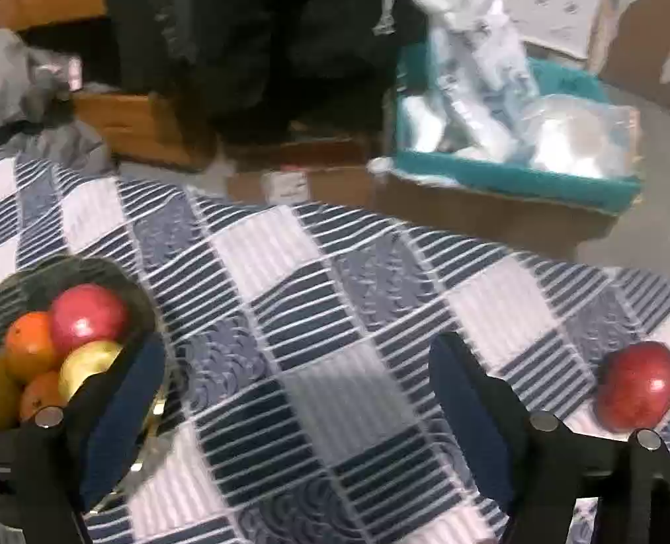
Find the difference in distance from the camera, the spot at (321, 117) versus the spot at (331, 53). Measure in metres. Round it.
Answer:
~0.28 m
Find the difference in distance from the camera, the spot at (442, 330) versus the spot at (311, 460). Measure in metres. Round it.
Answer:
~0.06 m
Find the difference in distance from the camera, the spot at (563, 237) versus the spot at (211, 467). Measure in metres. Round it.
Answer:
~0.28 m
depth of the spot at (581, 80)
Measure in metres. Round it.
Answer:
~0.56 m
